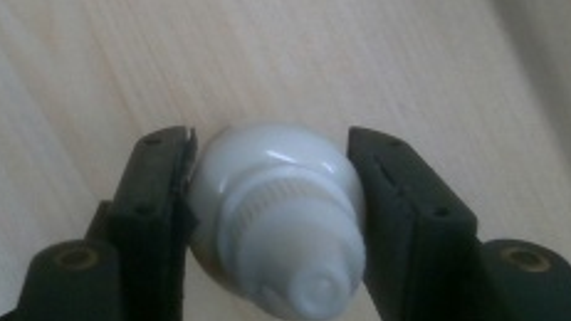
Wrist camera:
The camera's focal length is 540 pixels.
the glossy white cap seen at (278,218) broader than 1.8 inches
no

